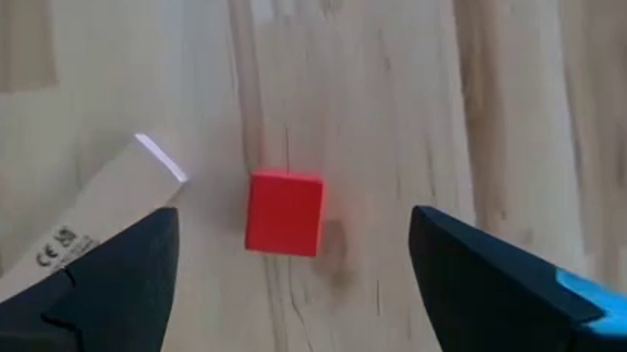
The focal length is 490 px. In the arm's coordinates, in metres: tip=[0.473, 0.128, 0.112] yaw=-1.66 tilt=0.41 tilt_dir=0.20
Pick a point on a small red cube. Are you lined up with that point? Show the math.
Small red cube: pixel (285, 213)
Going straight down, the gripper lands at: (306, 197)
Gap right in the picture ≈ -0.009 m
Gap up in the picture ≈ -0.006 m
Picture right, in the arm's axes = (cos(yaw), sin(yaw)) = (cos(-1.66), sin(-1.66)) = (-0.089, -0.996)
Picture up, in the arm's axes = (-sin(yaw), cos(yaw)) = (0.996, -0.089)
Move = gap right * picture right + gap up * picture up = -0.009 * (-0.089, -0.996) + (-0.006) * (0.996, -0.089) = (-0.005, 0.009) m
Goal = tip + move = (0.473, 0.128) + (-0.005, 0.009) = (0.468, 0.137) m
Distance to move = sqrt((-0.005)^2 + 0.009^2) = 0.010 m
Lined up (within 0.02 m)? 0.010 < 0.02, so yes
